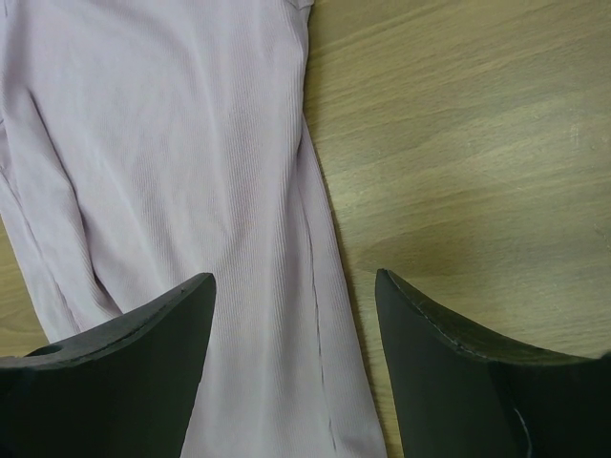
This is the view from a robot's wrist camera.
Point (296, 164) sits 23.1 centimetres from the camera.
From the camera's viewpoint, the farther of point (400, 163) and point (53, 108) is point (53, 108).
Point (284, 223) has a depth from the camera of 23.6 centimetres.
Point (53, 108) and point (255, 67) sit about 19.0 centimetres from each other.
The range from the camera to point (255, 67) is 23.4 centimetres.
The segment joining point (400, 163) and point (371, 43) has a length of 6.8 centimetres.
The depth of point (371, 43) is 20.7 centimetres.
